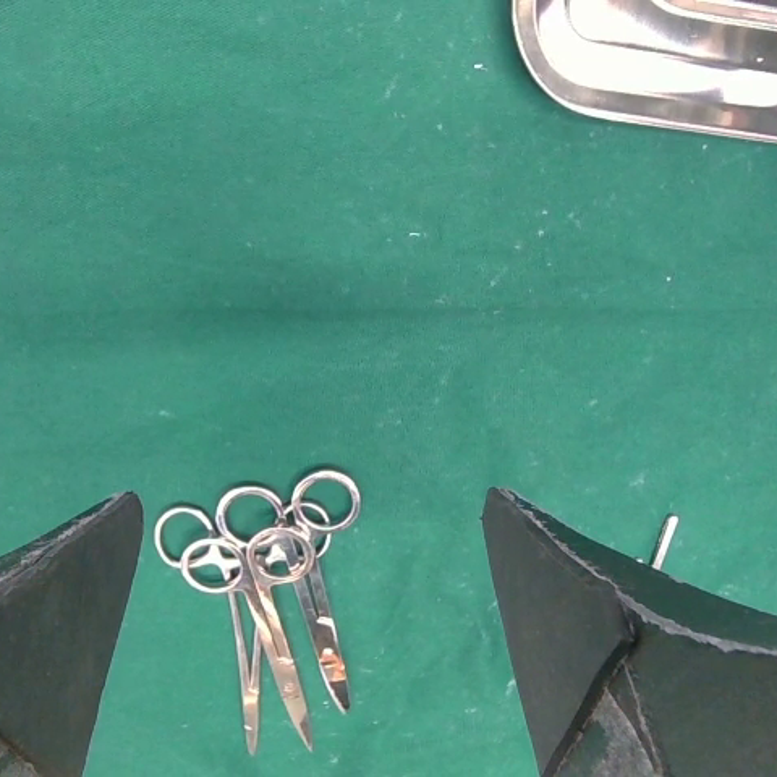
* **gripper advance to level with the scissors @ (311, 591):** 3 cm.
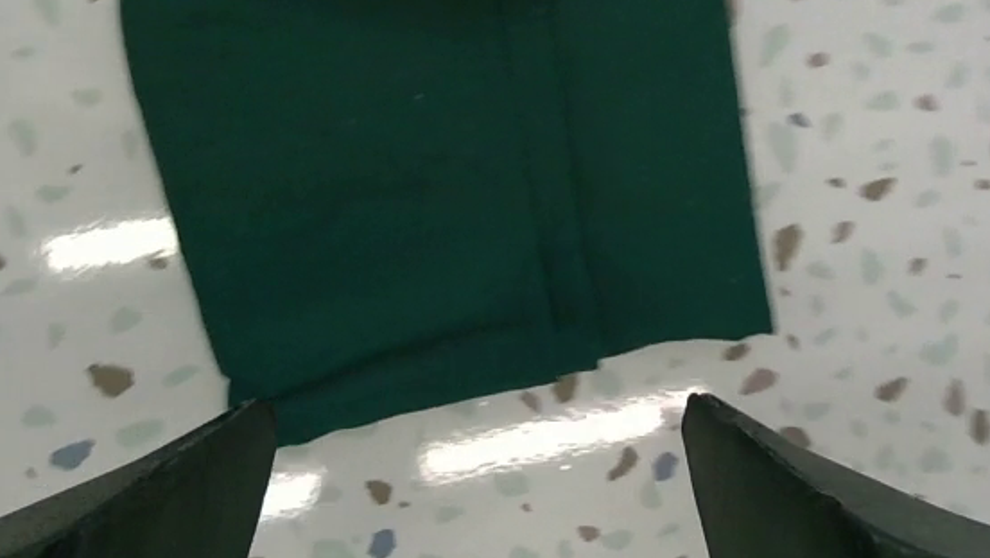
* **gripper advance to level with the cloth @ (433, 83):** 18 cm.
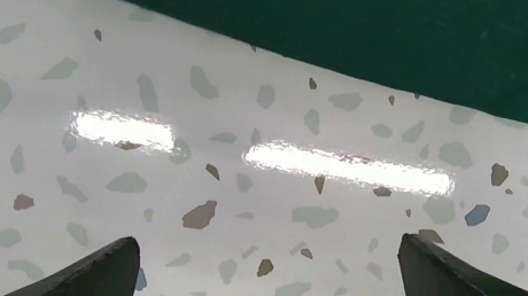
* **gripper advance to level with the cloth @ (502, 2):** 12 cm.
